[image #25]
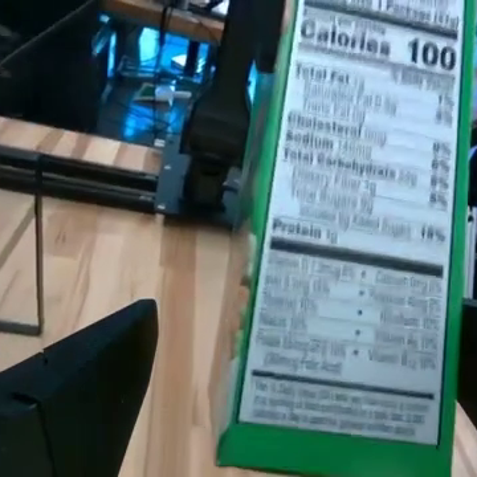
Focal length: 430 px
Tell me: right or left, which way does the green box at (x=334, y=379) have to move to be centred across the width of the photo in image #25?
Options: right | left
left

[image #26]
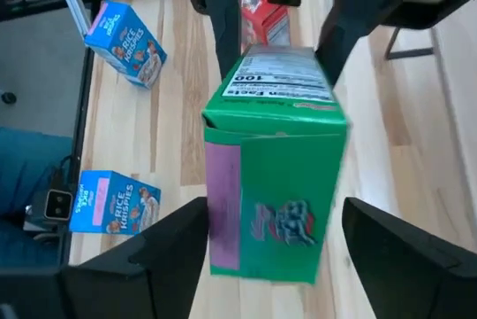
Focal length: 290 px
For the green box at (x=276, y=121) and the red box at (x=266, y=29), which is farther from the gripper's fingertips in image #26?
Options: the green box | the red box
the red box

